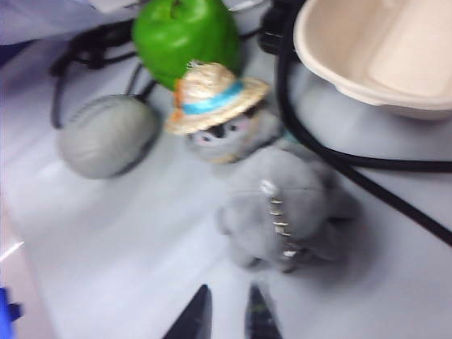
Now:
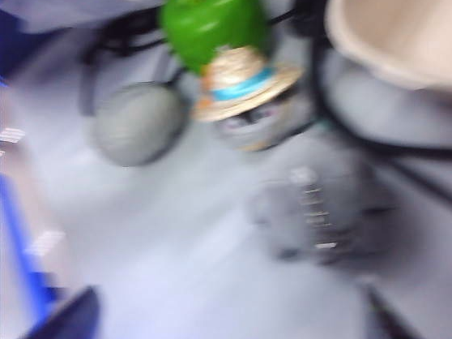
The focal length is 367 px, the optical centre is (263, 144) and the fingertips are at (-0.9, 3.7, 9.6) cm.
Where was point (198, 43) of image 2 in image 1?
[170, 58]
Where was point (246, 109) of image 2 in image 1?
[216, 123]
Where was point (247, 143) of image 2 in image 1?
[216, 155]
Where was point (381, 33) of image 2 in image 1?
[344, 51]
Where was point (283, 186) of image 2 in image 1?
[250, 198]
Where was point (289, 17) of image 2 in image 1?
[261, 33]
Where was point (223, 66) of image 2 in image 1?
[195, 81]
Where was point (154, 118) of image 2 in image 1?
[125, 131]
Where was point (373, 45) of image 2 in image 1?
[335, 62]
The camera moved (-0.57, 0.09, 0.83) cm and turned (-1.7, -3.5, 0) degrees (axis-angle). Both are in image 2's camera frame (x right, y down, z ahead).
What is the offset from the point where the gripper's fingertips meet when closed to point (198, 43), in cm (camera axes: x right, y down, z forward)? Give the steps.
Match in image 1: (170, 58)
Lens distortion: small
Corrected for the turn = (170, 58) rotated by (1.7, 3.5, 0) degrees = (193, 48)
Parallax in x = 193 - 198 = -5 px, too small to triangulate
Estimated depth ≈ 24.9 cm
Right of the camera = (x - centre x) · depth / focal length = (198 - 263) · 24.9 / 367 = -4.4 cm
Down from the camera = (y - centre y) · depth / focal length = (43 - 144) · 24.9 / 367 = -6.9 cm
From the fingertips = (right, down, depth) - fingertips = (-4.4, -6.9, 24.9) - (-0.9, 3.7, 9.6) = (-3.5, -10.6, 15.3) cm
Between the fingers? no
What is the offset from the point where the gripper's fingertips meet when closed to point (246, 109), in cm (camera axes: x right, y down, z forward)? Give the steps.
Match in image 1: (216, 123)
Lens distortion: small
Corrected for the turn = (216, 123) rotated by (1.7, 3.5, 0) degrees = (239, 112)
Parallax in x = 239 - 246 = -7 px, too small to triangulate
Estimated depth ≈ 20.7 cm
Right of the camera = (x - centre x) · depth / focal length = (246 - 263) · 20.7 / 367 = -1.0 cm
Down from the camera = (y - centre y) · depth / focal length = (109 - 144) · 20.7 / 367 = -2.0 cm
From the fingertips = (right, down, depth) - fingertips = (-1.0, -2.0, 20.7) - (-0.9, 3.7, 9.6) = (-0.1, -5.7, 11.1) cm
Between the fingers? no
